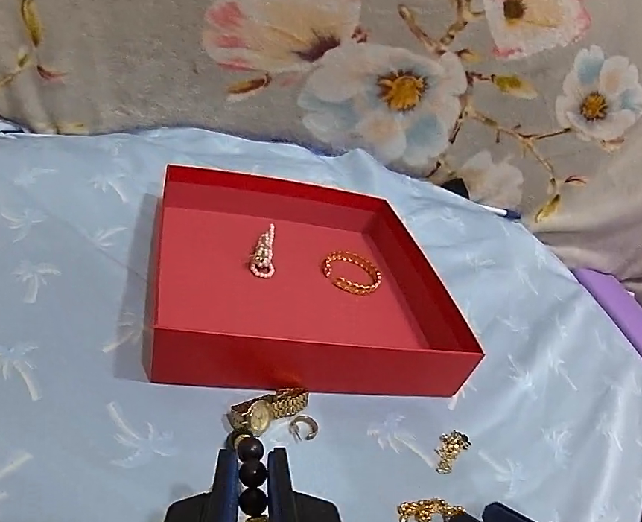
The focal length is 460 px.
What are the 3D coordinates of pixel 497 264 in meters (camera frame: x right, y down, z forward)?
(0.227, -0.002, 0.561)

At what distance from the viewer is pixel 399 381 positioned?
323 millimetres

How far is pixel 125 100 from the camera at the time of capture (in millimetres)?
538

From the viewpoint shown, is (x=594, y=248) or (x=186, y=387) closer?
(x=186, y=387)

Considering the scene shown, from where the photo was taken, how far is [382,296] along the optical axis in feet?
1.444

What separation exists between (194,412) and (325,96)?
1.508ft

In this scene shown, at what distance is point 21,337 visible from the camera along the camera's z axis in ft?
0.856

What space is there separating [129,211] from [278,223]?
6.13 inches

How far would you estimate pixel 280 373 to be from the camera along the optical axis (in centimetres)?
28.9

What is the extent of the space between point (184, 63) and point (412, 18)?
0.939 ft

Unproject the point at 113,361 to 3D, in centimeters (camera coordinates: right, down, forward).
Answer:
(-13.6, 6.4, 27.3)

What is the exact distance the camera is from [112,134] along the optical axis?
54.0 centimetres

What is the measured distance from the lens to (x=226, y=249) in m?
0.422

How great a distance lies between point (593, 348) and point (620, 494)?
0.246 m

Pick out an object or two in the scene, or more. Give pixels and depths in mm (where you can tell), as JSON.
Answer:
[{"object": "bead bracelet", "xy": [253, 478]}, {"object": "red tray", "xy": [311, 370], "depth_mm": 294}]

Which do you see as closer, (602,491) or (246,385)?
(246,385)

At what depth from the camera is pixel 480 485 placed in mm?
284

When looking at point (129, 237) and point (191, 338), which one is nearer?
point (191, 338)
